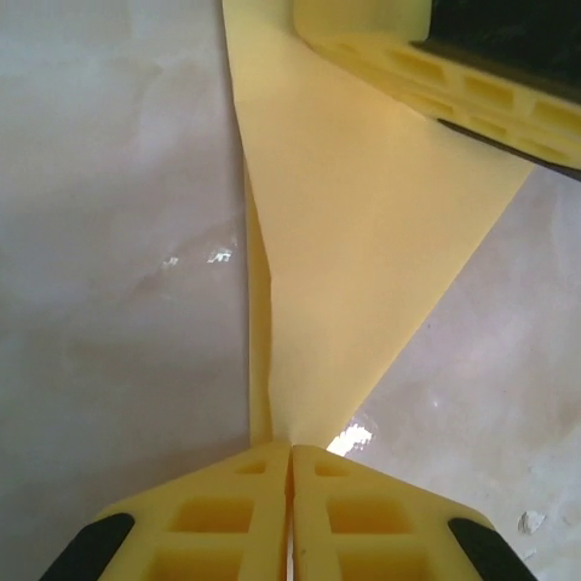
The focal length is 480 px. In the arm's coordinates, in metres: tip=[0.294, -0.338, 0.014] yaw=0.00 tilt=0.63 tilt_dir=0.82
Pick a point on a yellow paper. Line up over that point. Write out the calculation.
Yellow paper: pixel (377, 200)
Where the gripper would land: (286, 464)
Error right in the image ≈ 0.021 m
Error up in the image ≈ 0.054 m
Image right, in the arm's axes = (cos(yaw), sin(yaw)) = (cos(0.00), sin(0.00)) = (1.000, 0.000)
Image up, in the arm's axes = (-sin(yaw), cos(yaw)) = (0.000, 1.000)
Move = error right × image right + error up × image up = 0.021 × (1.000, 0.000) + 0.054 × (0.000, 1.000) = (0.021, 0.054) m
Goal = tip + move = (0.294, -0.338) + (0.021, 0.054) = (0.315, -0.284) m
Distance to move = √(0.021² + 0.054²) = 0.058 m
Lined up before the move (within 0.02 m)? 0.058 ≥ 0.02, so no
